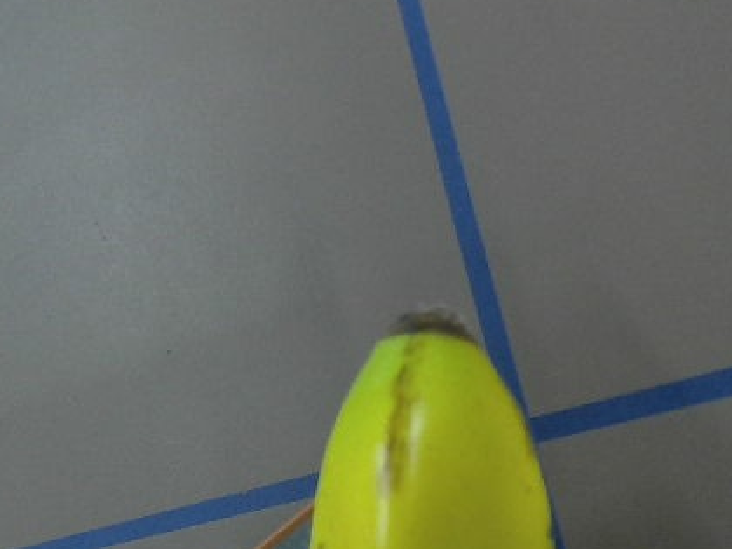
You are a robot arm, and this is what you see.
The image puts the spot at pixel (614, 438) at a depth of 12.0 in.
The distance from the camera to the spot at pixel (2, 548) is 17.1 in.
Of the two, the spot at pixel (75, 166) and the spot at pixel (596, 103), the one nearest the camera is the spot at pixel (596, 103).
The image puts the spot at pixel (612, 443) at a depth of 12.0 in.
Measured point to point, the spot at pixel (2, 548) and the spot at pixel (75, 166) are 8.6 in apart.
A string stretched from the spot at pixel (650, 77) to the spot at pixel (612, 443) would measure 5.7 in.
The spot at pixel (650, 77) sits 13.0 in from the camera.
